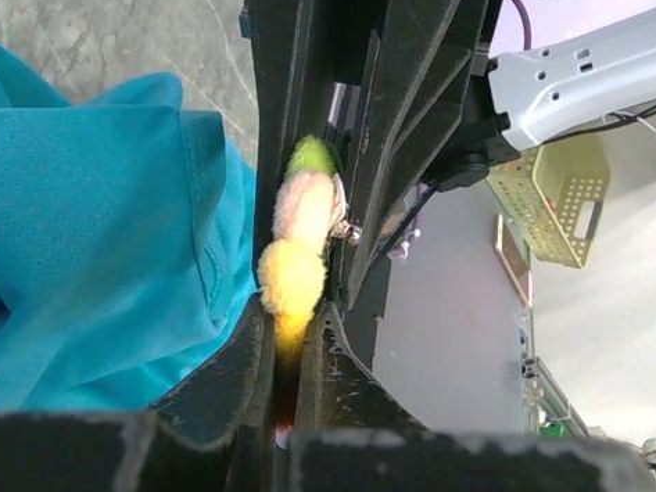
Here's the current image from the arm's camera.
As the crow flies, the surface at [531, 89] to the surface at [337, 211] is 13.6 inches.
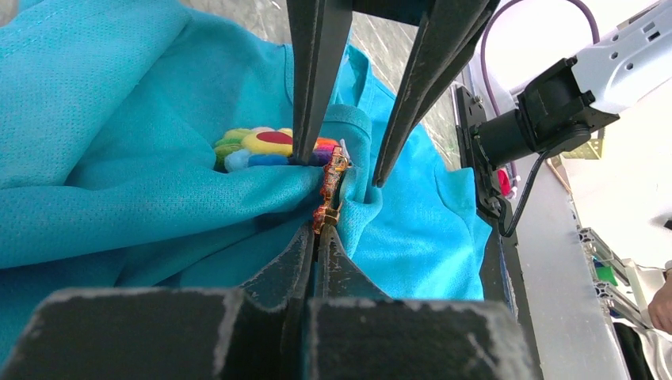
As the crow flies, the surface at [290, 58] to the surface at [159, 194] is 7.0 inches.
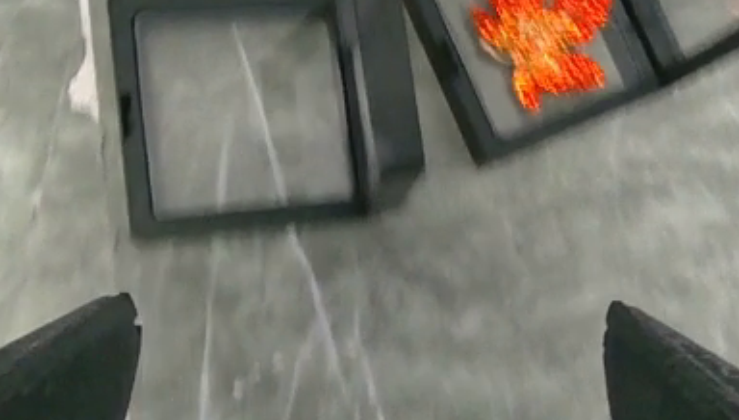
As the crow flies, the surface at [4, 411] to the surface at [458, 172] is 7.0 inches.
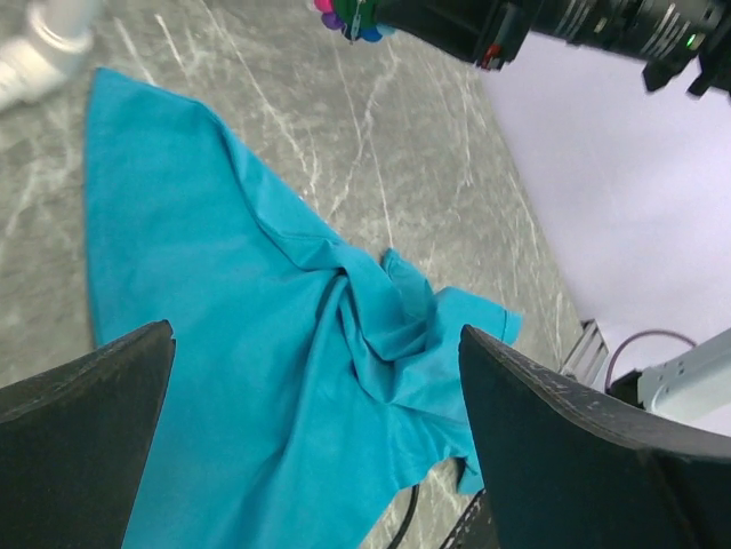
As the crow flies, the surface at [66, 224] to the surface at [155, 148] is 3.6 inches.
